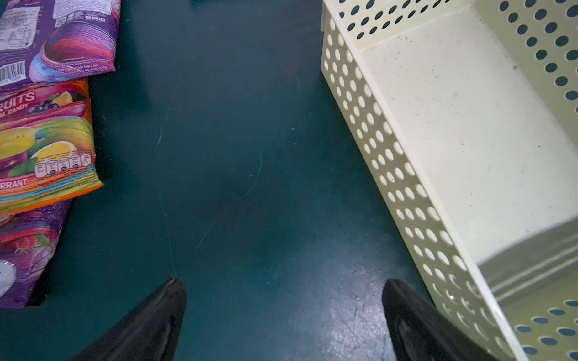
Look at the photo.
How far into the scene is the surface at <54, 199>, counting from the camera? Approx. 18.4 cm
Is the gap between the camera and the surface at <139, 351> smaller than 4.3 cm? Nope
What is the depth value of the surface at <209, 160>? Approx. 21.4 cm
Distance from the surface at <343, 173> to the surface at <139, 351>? Approx. 18.3 cm
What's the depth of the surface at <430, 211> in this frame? Approx. 13.3 cm
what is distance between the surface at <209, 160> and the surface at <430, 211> Approx. 19.1 cm
